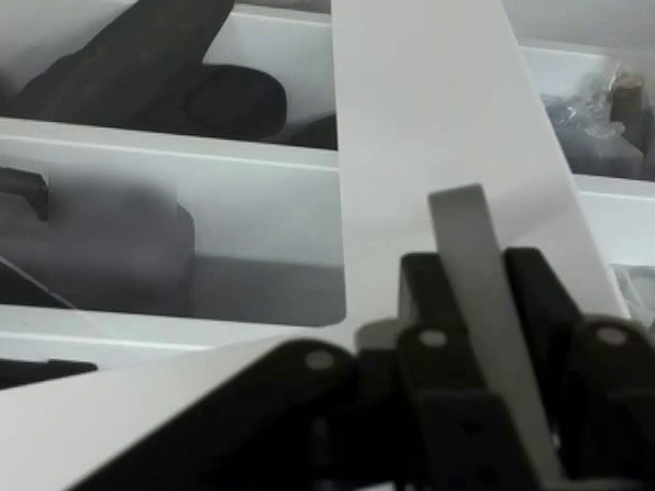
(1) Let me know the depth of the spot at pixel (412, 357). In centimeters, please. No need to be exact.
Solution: Its depth is about 12 cm.
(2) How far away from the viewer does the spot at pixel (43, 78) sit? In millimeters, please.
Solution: It's roughly 794 mm from the lens.
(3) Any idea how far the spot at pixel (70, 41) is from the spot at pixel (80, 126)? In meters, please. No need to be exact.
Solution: They're about 0.24 m apart.
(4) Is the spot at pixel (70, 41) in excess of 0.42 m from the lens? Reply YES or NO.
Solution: YES
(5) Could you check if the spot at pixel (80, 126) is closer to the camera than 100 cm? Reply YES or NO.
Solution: YES
